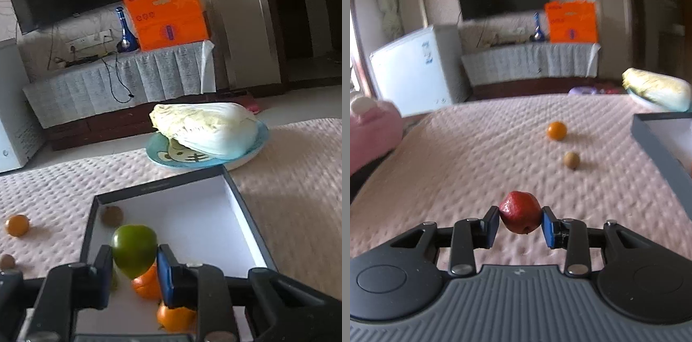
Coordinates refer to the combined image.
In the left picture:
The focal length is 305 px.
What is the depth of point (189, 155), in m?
0.504
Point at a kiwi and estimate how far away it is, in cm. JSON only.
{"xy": [112, 214], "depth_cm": 39.1}
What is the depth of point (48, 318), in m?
0.064
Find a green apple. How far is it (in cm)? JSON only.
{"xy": [133, 253], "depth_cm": 14.3}
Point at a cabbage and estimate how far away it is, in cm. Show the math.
Location: (208, 127)
Opposite edges: (198, 151), (208, 103)
Apparent size = √((208 − 198)² + (151 − 103)²) = 49 px
True size ≈ 7.5 cm
Distance from the camera = focal length × true size / apparent size = 305 × 7.5 / 49 = 46.7 cm
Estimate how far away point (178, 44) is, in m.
1.593
